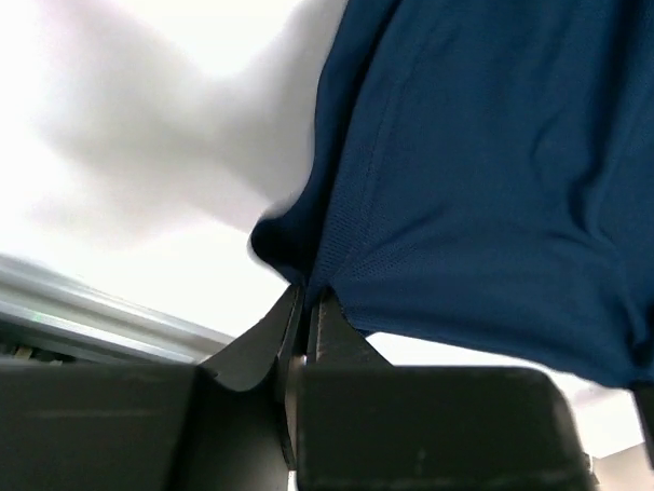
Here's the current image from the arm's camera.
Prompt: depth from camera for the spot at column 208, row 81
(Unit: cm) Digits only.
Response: 16.9

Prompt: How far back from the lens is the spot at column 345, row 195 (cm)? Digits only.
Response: 19.3

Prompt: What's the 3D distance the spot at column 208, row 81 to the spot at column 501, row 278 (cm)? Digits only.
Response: 21.2

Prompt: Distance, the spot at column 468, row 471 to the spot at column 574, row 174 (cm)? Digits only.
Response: 24.4

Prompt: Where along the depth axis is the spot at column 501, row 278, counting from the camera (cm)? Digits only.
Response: 27.6

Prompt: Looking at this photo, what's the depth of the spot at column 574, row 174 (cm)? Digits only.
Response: 23.1

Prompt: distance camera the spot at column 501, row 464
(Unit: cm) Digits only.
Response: 3.0

